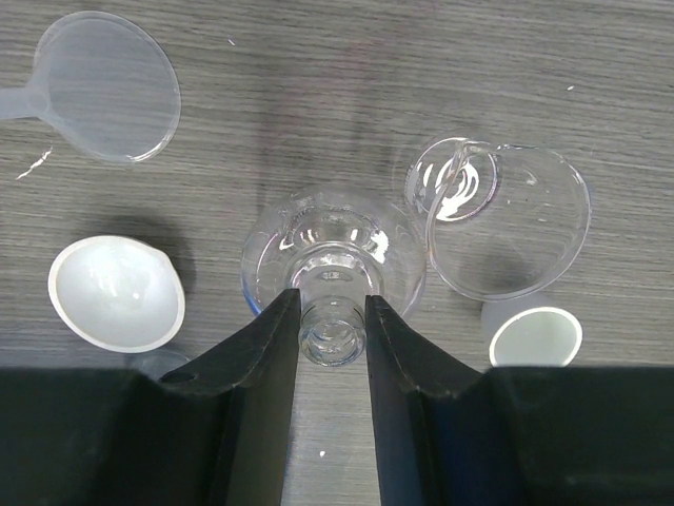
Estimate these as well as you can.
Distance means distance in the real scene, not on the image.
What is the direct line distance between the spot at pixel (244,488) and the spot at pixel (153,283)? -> 15.8 centimeters
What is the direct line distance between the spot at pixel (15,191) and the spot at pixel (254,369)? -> 19.6 centimeters
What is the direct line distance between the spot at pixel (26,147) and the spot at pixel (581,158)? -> 26.8 centimeters
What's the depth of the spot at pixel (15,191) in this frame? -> 20.2 centimeters
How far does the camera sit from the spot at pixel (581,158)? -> 20.2 centimeters
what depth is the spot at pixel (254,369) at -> 7.8 centimeters
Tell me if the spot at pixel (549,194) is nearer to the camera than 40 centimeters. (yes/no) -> yes
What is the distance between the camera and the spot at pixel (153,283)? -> 20.6 centimeters
